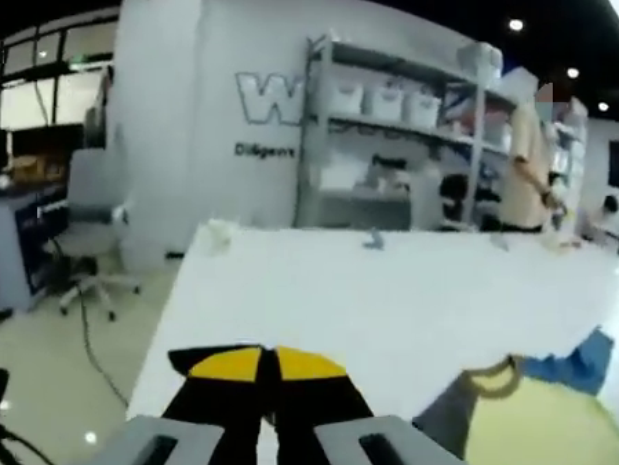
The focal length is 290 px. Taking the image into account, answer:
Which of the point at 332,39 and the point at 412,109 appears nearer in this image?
the point at 332,39

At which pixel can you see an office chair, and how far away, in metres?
(93, 232), 1.409 metres

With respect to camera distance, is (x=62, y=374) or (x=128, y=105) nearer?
(x=62, y=374)

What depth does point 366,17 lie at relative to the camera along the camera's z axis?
232.0cm

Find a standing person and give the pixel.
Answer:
(527, 163)

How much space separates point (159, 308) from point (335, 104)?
1852 millimetres

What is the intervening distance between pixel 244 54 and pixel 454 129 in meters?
1.986

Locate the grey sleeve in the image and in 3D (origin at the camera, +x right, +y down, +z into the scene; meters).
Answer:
[444,418], at (0.181, 0.234, 0.291)

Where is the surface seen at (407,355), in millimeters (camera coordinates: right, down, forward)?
(162, 195, 428)

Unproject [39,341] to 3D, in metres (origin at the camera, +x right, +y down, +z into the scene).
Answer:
(-1.439, 0.640, 1.017)

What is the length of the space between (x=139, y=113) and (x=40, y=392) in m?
2.015

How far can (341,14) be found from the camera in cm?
226.0

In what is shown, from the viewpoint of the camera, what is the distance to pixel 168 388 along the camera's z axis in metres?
0.304

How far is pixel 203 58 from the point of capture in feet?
6.846

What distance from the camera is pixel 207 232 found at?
0.862 meters

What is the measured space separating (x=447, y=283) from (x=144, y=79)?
2.344 metres

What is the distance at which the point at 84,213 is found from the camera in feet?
4.808

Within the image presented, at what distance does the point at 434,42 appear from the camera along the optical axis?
256.4cm

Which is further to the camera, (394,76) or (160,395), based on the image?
(394,76)

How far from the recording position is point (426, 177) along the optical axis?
7.079 feet
